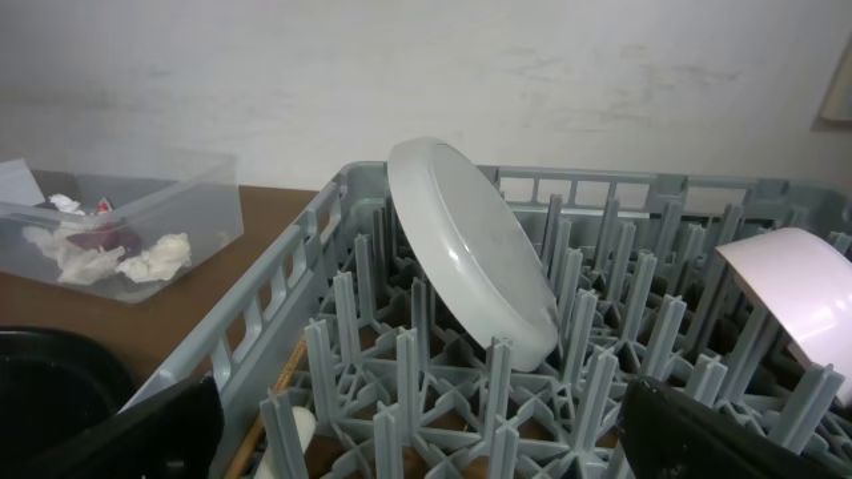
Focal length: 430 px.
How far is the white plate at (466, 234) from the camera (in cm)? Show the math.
Real size ≈ 16.0 cm
Opposite edges: (408, 141), (540, 361)
Size in pixels = sqrt((540 - 408)^2 + (361 - 141)^2) = 257 px
Distance from the camera = focal length * real size / size in pixels = 430 * 16.0 / 257 = 26.8 cm
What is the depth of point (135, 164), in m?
0.56
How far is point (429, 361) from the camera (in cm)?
31.9
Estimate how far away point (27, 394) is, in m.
0.31
